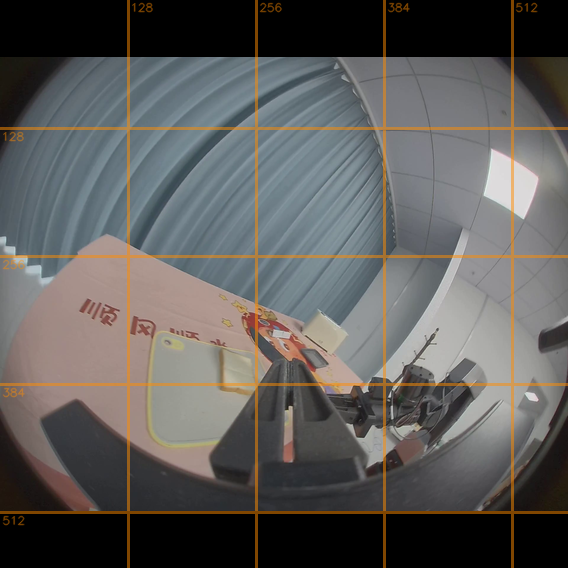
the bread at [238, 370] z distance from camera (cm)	28
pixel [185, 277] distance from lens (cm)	47
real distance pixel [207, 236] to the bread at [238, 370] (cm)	96
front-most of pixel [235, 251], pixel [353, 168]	pixel [235, 251]
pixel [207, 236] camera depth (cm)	98
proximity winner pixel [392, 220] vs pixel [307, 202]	pixel [307, 202]
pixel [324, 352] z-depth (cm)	78
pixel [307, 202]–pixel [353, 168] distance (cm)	72
